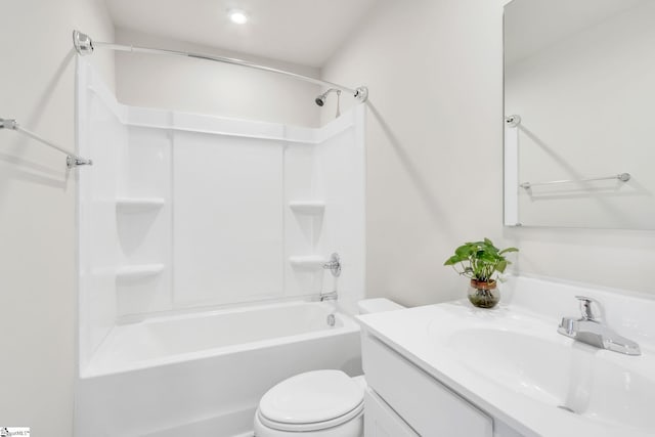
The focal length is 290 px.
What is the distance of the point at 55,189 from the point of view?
116cm

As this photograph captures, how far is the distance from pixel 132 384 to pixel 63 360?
11.6 inches

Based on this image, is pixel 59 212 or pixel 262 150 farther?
pixel 262 150

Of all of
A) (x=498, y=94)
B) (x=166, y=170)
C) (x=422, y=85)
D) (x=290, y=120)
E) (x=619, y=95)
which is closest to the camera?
(x=619, y=95)

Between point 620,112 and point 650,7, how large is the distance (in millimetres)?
252

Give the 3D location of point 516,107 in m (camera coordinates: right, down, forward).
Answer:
(0.67, -0.39, 1.03)

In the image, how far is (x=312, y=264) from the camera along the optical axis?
2.46 metres

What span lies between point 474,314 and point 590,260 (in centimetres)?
36

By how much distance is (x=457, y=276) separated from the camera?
1252 millimetres

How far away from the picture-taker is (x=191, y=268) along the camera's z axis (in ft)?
7.31

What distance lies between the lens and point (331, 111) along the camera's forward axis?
2516 mm

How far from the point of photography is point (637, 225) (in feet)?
2.45

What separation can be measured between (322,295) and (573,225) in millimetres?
1800

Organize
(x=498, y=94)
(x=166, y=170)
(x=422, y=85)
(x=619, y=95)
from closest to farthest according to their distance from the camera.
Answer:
(x=619, y=95), (x=498, y=94), (x=422, y=85), (x=166, y=170)

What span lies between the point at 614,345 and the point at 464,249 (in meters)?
0.44

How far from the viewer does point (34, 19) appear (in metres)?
1.02

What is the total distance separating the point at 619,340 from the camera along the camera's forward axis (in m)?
0.67

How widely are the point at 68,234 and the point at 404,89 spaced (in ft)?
5.87

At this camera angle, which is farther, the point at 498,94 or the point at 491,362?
the point at 498,94

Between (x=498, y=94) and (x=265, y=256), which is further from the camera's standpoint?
(x=265, y=256)

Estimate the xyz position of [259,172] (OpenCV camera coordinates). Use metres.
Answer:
(-0.58, -0.39, 2.45)

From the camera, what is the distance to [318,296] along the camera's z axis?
8.35 feet

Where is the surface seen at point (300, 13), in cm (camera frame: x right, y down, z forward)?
(-18, -139, 196)
